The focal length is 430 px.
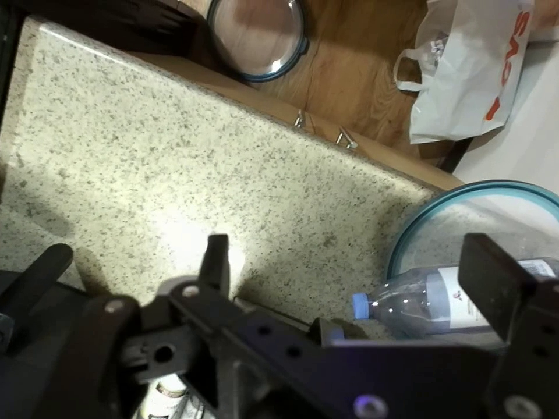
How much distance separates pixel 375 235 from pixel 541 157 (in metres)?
0.60

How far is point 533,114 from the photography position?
1043 mm

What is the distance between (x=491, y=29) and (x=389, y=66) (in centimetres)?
36.4

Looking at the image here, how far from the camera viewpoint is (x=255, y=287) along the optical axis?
593 millimetres

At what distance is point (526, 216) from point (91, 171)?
1.829ft

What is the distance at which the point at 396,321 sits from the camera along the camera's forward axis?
0.54 meters

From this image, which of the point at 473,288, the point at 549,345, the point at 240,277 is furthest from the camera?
the point at 240,277

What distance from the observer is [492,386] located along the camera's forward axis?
77 mm

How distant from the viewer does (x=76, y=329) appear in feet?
0.32

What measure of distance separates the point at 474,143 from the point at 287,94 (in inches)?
22.82

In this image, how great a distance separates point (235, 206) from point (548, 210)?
38.4cm

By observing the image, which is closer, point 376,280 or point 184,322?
point 184,322

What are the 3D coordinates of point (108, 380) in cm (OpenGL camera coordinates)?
(-3.3, -3.4, -8.3)

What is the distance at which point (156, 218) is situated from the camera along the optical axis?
56.7 cm

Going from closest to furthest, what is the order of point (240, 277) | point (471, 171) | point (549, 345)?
point (549, 345) → point (240, 277) → point (471, 171)

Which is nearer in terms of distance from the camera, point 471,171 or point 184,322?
point 184,322

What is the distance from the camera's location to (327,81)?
1.34 metres

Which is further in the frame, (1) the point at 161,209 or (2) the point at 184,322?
(1) the point at 161,209

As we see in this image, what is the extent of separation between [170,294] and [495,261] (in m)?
0.10

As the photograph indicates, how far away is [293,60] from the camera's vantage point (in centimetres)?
129.9

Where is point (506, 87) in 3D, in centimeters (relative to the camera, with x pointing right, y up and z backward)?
(55.9, 30.1, -107.1)

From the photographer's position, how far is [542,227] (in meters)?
0.55

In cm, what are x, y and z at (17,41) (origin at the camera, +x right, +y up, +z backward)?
(-31.2, 20.1, -50.1)
